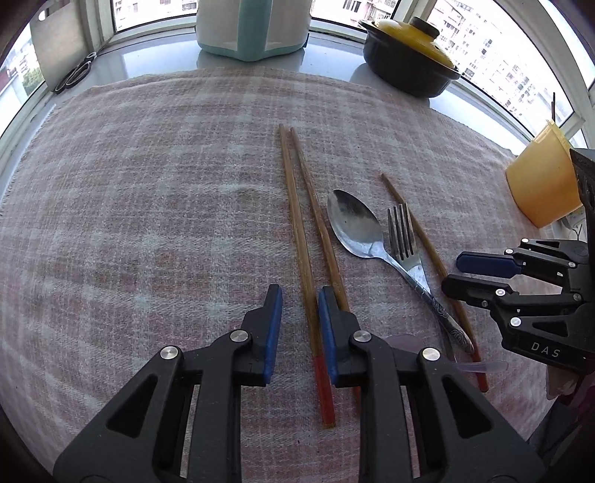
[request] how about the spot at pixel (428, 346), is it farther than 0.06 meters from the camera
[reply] yes
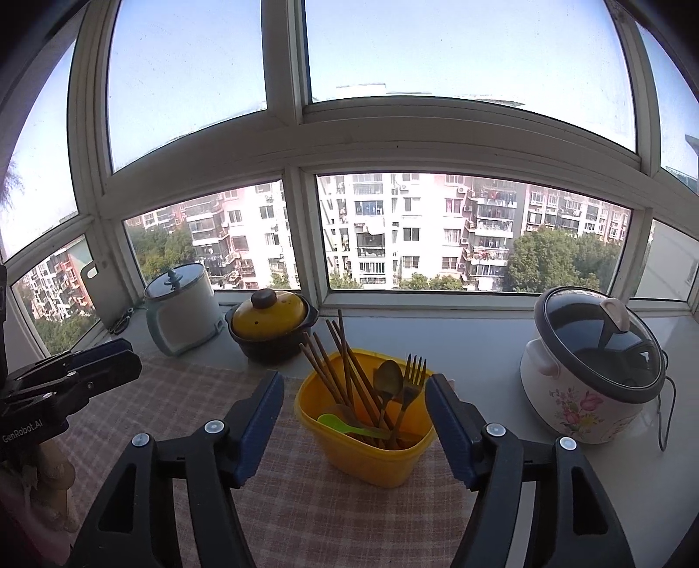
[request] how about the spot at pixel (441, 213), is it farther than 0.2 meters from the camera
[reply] yes
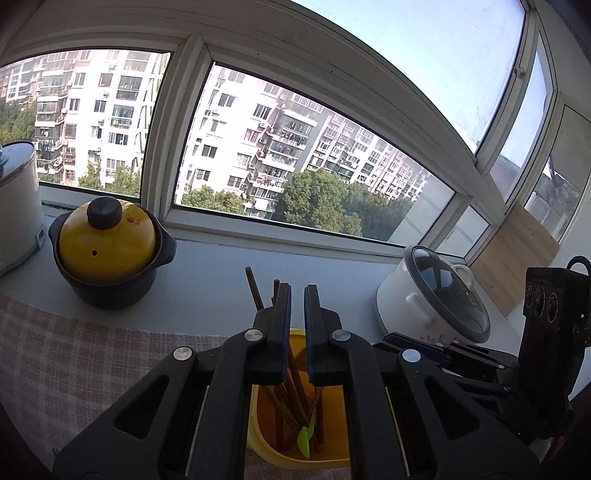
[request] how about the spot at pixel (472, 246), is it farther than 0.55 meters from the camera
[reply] yes
